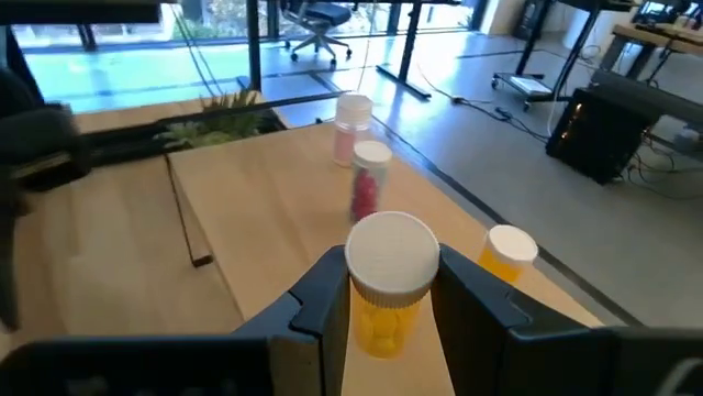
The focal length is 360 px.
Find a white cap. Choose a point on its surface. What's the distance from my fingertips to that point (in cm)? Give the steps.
Where the fingertips would meet: pixel (393, 259), depth ≈ 10.9 cm
White cap: pixel (391, 249), depth ≈ 9.7 cm
Ahead = object depth - fingertip depth = 9.7 - 10.9 = -1.2 cm
Right of the fingertips ≈ -0.2 cm
Down from the fingertips ≈ -0.5 cm
Distance = √(ahead² + right² + down²) = √((-1.2)² + (-0.2)² + (-0.5)²) = 1.3 cm
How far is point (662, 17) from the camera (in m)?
2.302
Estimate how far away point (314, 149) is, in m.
0.352
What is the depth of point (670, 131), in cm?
284.5
